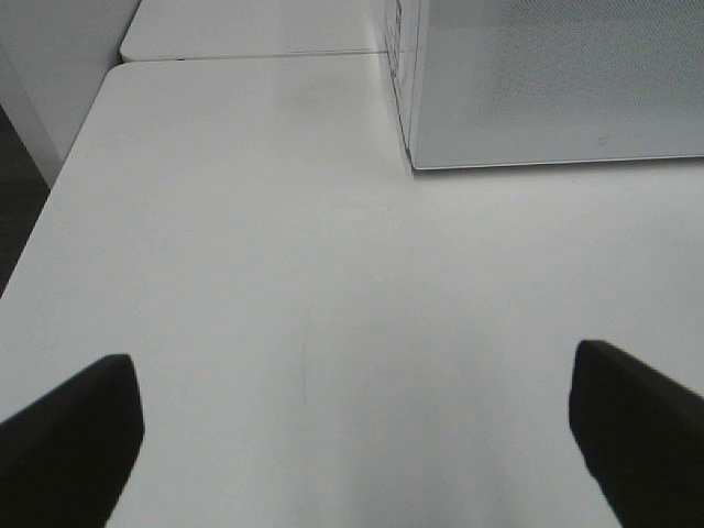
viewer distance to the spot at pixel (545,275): 45.0 centimetres
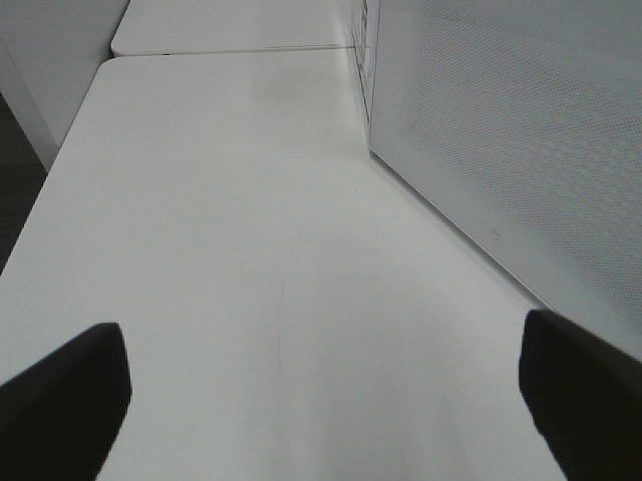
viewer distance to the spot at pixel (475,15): 34.3 centimetres
